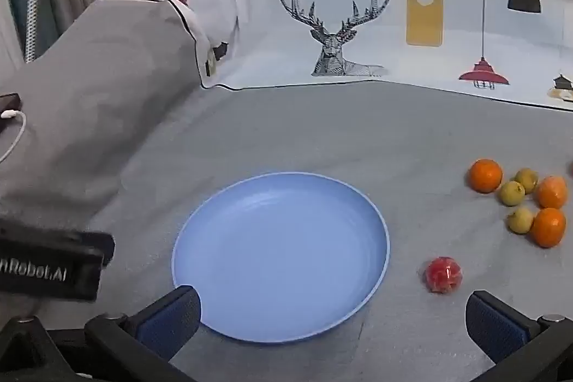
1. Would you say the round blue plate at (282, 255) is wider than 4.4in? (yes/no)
Yes
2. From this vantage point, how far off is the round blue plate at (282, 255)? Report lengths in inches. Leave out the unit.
15.0
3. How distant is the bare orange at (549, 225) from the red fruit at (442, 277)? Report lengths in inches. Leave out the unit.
4.9
